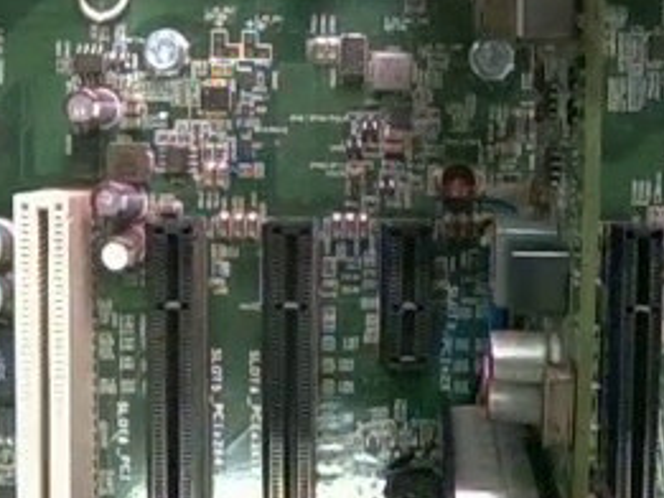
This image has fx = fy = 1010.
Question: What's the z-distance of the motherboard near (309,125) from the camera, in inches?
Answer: 7.1

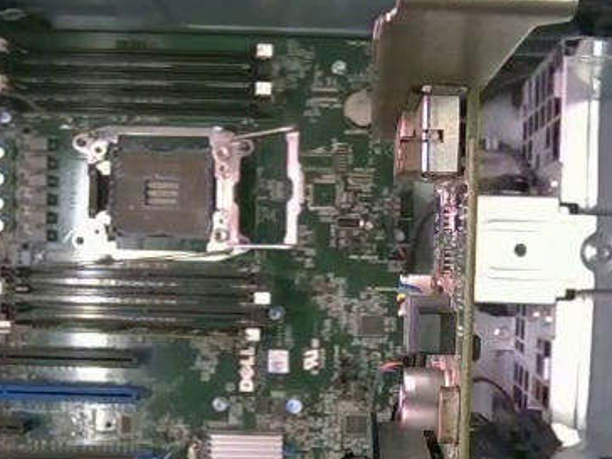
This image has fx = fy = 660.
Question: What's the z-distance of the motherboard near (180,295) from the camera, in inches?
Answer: 15.2

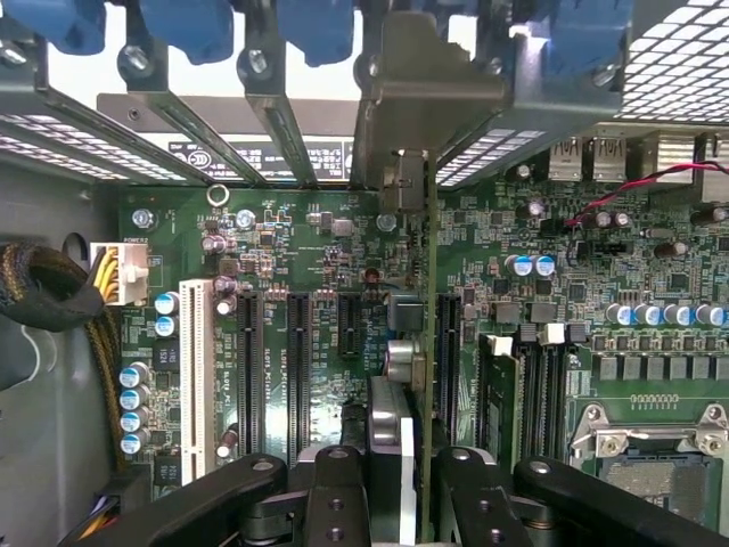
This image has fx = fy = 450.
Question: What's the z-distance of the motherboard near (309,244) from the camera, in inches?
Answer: 7.4

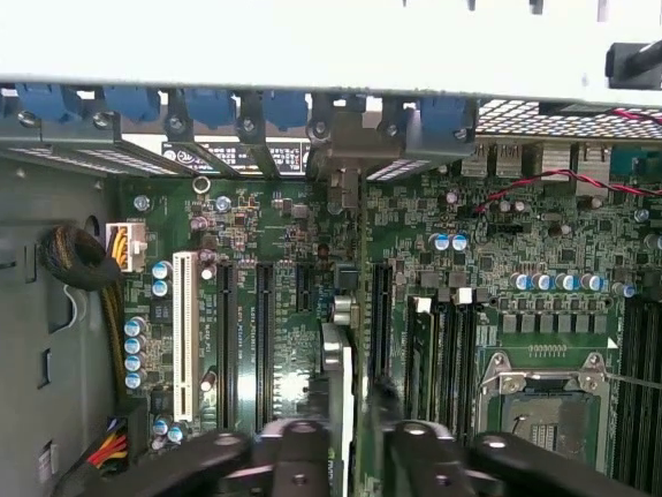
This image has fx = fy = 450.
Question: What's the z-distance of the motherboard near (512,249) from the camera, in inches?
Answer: 9.7

